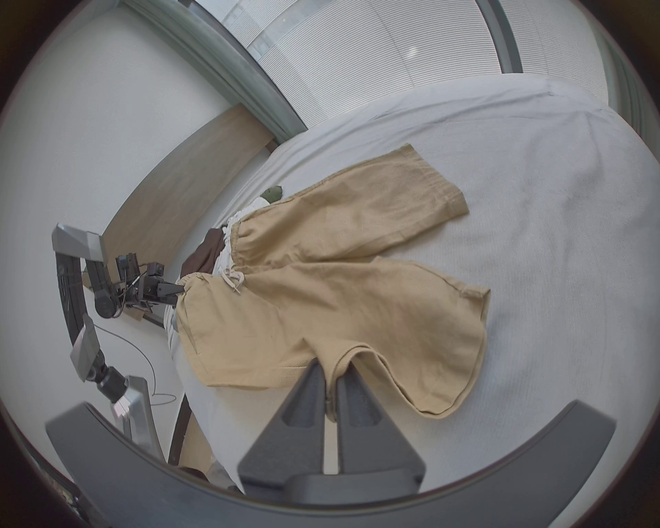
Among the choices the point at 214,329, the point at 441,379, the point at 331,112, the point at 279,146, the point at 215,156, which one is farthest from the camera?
the point at 279,146

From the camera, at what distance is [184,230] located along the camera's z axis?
2.602 ft

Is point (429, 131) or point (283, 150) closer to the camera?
point (429, 131)

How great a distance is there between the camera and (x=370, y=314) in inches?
6.61

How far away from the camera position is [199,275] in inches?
11.70

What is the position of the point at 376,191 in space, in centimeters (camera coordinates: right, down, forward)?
(7.6, -11.8, 27.0)

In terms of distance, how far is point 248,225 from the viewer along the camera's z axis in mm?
408

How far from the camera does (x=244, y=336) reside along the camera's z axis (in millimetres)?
231

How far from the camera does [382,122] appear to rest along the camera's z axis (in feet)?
1.487

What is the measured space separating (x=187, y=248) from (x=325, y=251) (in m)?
0.979

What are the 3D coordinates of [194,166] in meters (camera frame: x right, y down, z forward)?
(-0.785, -0.571, 0.800)

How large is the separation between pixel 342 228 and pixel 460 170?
203 mm

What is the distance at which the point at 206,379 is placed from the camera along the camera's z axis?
6.90 inches

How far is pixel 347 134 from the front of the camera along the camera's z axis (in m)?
0.532

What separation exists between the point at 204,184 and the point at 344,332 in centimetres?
114.5

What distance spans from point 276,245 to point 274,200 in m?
0.224

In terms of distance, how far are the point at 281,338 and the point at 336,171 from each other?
0.388 m

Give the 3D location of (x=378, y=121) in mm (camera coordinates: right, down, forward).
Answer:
(158, -463, 472)

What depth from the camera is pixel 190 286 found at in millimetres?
280

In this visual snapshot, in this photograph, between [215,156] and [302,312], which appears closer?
[302,312]

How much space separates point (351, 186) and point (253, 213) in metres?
0.256

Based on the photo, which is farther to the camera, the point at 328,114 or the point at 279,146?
the point at 279,146

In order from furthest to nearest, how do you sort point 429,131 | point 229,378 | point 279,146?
1. point 279,146
2. point 429,131
3. point 229,378
